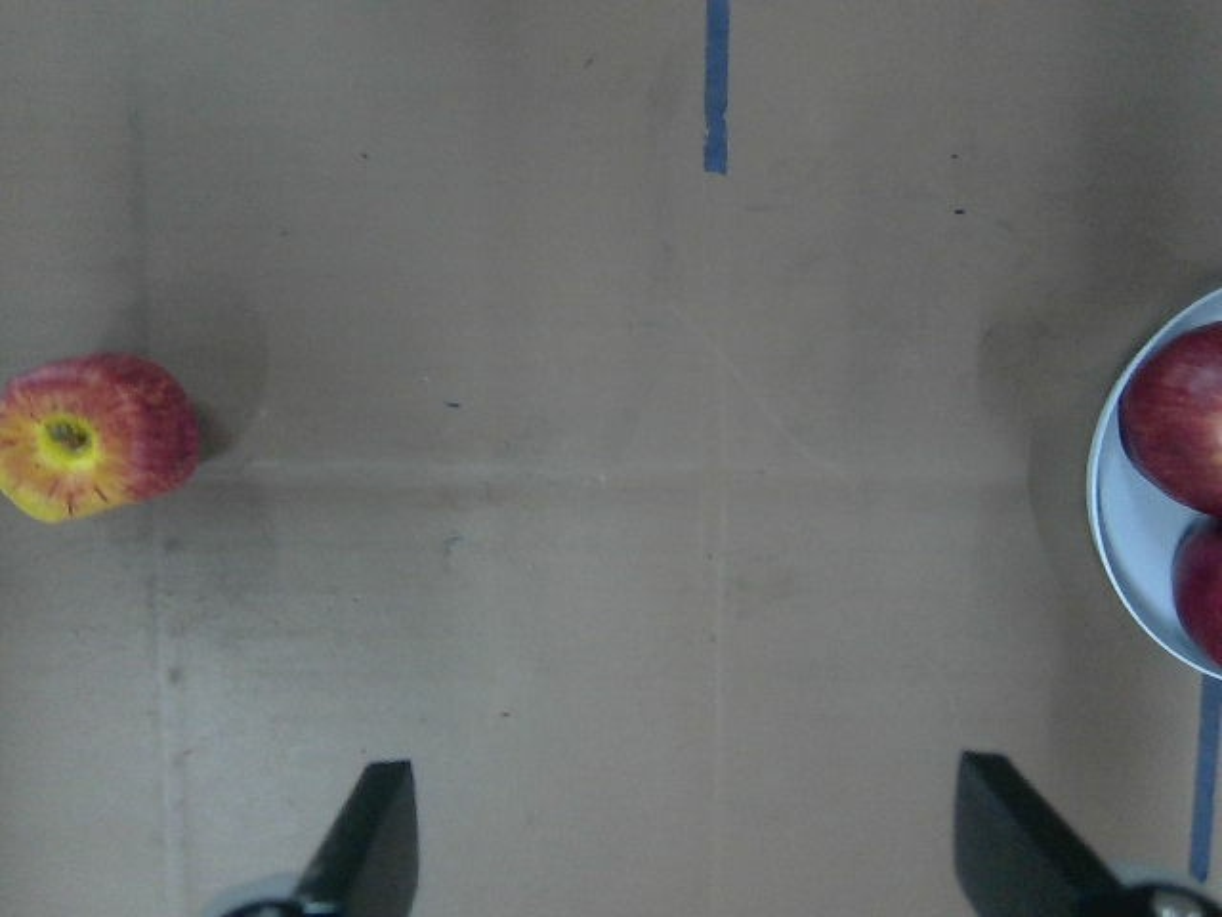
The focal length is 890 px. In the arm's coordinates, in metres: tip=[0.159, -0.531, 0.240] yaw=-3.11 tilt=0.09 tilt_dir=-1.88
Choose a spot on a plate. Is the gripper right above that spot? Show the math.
Plate: at (1138, 524)
Going straight down, the gripper lands at: (630, 581)
Error right in the image ≈ 0.228 m
Error up in the image ≈ 0.022 m
Image right, in the arm's axes = (cos(yaw), sin(yaw)) = (cos(-3.11), sin(-3.11)) = (-1.000, -0.032)
Image up, in the arm's axes = (-sin(yaw), cos(yaw)) = (0.032, -1.000)
Move = error right · image right + error up · image up = 0.228 · (-1.000, -0.032) + 0.022 · (0.032, -1.000) = (-0.227, -0.029) m
Target = tip + move = (0.159, -0.531) + (-0.227, -0.029) = (-0.068, -0.560) m
Distance to move = √((-0.227)² + (-0.029)²) = 0.229 m
Lined up (within 0.02 m)? 0.229 ≥ 0.02, so no
